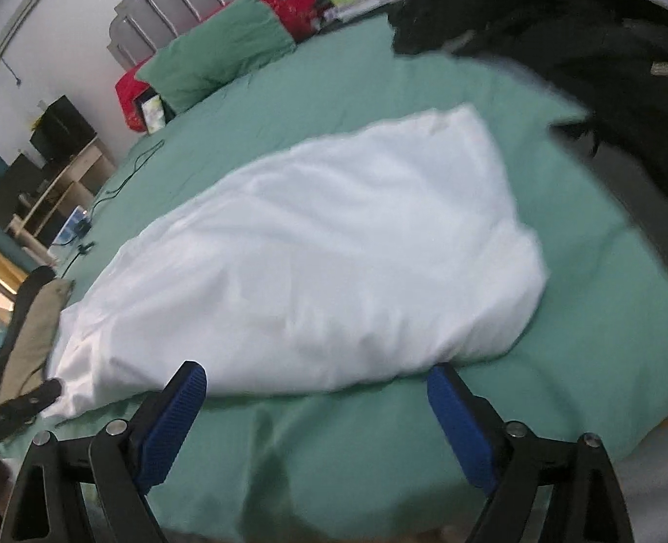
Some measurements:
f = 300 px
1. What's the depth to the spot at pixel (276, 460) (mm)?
Around 124 mm.
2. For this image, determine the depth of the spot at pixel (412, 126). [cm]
Around 23.5 cm.
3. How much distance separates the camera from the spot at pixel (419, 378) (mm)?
Around 127 mm.
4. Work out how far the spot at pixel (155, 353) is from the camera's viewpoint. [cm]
Around 14.6 cm.
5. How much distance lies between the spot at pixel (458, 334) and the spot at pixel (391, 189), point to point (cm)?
Around 11.1 cm.
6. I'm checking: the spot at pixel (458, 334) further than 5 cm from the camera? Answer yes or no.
Yes.
